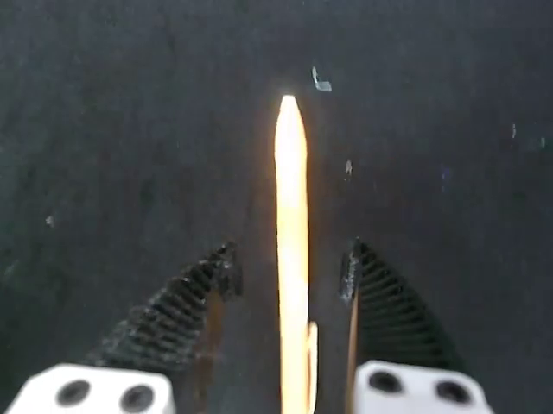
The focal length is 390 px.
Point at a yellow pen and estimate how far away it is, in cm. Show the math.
Pixel: (291, 198)
Endpoints: (277, 254), (307, 254)
Size in pixels = 307 − 277 = 30 px
Real size ≈ 1.1 cm
Depth = focal length × real size / size in pixels = 390 × 1.1 / 30 = 14.3 cm
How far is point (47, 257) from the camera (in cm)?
14.8
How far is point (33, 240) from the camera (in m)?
0.146
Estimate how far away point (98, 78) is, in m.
0.131
